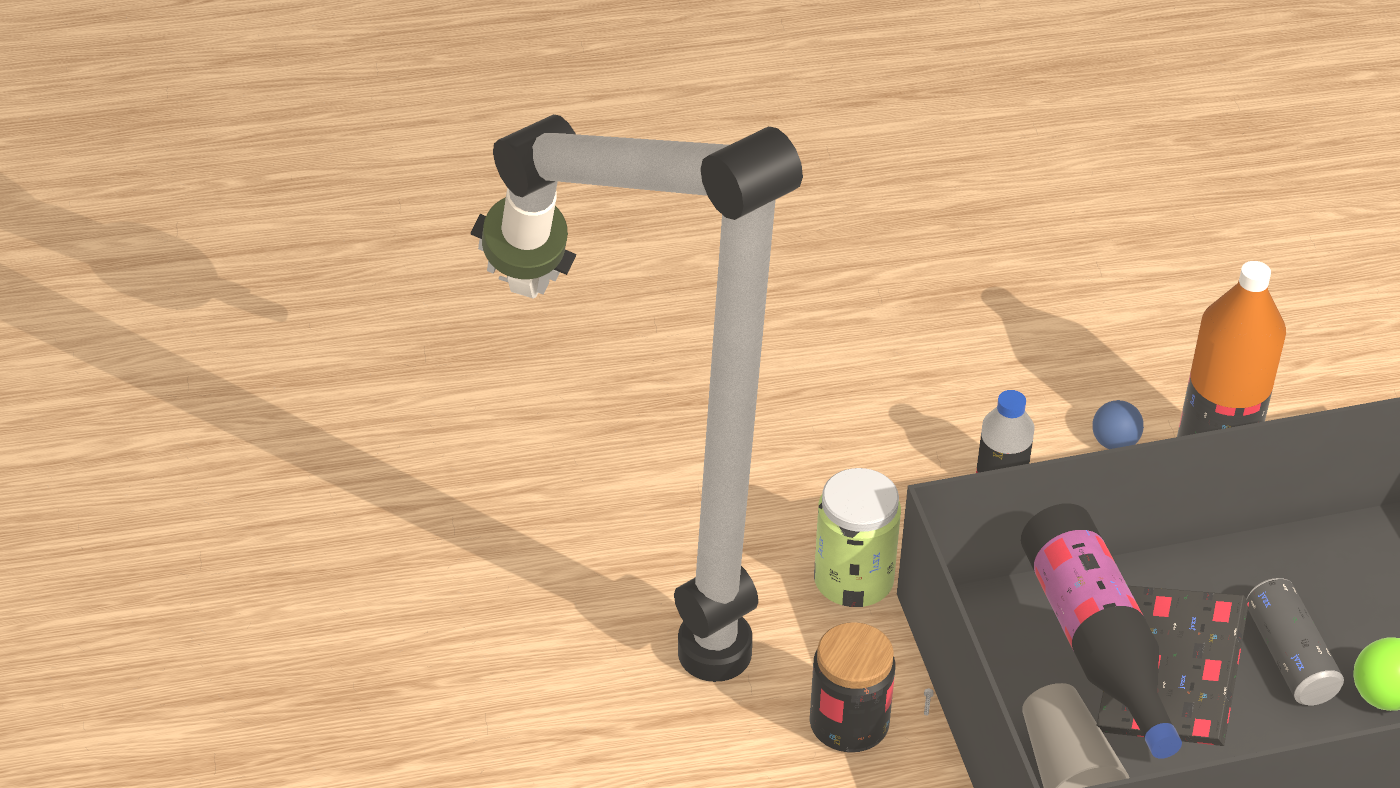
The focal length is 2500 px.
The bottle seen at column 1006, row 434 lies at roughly 2.7 metres from the camera.
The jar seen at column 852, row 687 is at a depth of 2.4 metres.
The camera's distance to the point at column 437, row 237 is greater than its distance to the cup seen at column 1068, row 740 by 0.6 metres.
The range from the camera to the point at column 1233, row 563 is 2.7 metres.
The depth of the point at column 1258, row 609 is 2.6 metres.
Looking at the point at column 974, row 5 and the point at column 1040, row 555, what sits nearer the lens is the point at column 1040, row 555.
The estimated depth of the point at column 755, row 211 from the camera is 2.1 metres.
